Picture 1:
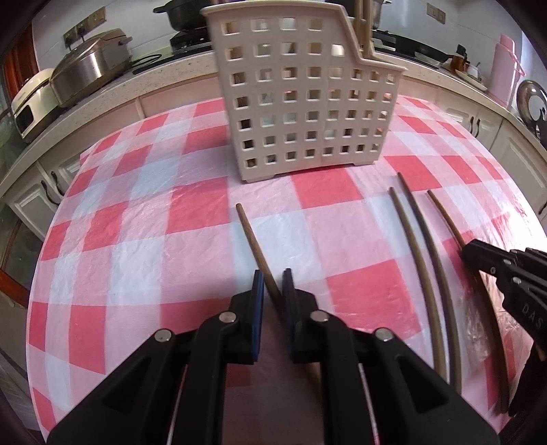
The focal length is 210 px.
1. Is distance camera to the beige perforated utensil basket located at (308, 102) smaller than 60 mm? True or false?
False
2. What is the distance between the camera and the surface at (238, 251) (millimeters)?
About 146 mm
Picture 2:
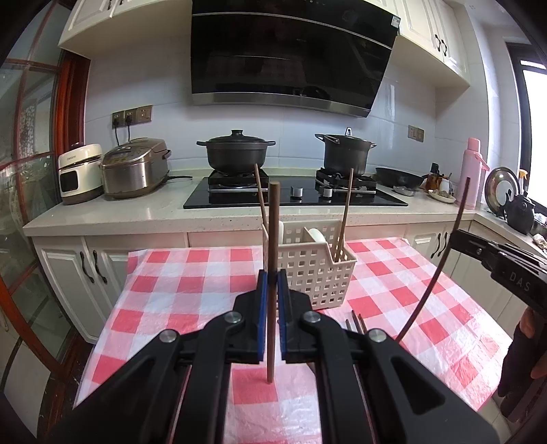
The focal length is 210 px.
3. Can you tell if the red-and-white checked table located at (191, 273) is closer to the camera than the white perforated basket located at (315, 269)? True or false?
False
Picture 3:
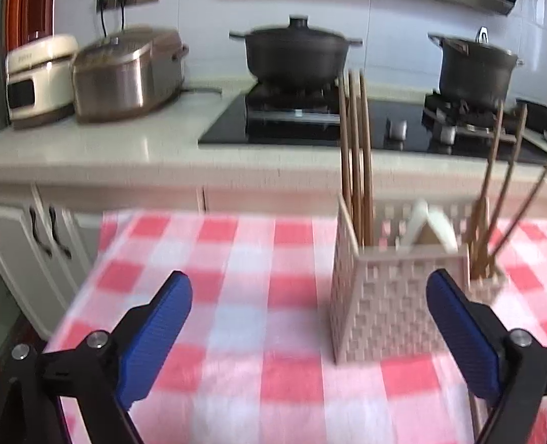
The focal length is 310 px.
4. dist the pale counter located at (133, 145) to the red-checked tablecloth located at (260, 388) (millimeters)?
About 444 mm
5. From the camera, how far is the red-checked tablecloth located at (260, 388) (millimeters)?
About 257 mm
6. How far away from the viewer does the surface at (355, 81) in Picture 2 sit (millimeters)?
About 792 mm
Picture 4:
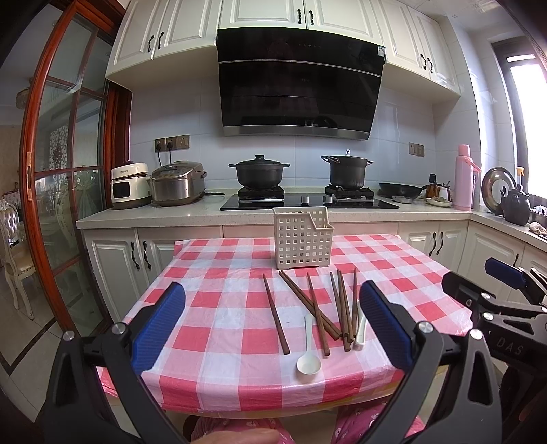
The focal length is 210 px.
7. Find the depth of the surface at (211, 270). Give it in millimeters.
About 527 mm
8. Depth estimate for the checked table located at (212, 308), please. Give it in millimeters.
About 376 mm
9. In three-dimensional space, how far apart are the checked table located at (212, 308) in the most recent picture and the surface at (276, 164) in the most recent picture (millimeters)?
About 737 mm
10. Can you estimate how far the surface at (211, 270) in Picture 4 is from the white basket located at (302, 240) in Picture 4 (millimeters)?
About 249 mm
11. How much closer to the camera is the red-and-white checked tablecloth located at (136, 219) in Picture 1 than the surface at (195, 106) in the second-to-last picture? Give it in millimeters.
566 mm
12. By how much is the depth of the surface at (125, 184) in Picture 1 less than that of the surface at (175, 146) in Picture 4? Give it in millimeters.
998 mm
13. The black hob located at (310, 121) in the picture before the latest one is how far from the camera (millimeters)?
About 602 mm
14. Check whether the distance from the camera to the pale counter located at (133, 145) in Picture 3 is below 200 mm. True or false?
False
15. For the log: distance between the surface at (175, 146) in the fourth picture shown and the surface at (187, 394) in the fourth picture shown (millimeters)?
About 1353 mm
